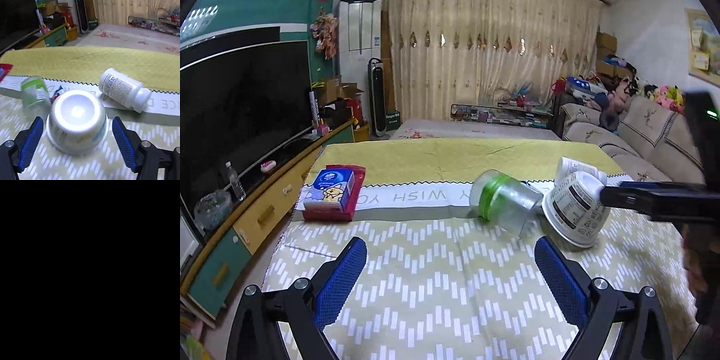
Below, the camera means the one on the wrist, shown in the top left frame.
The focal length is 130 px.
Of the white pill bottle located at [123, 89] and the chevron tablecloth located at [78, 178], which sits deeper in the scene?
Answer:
the white pill bottle
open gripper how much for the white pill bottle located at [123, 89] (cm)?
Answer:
roughly 4.6cm
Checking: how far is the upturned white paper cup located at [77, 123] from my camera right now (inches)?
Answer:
roughly 5.4in
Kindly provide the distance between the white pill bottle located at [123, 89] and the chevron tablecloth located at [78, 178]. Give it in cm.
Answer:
roughly 14.5cm
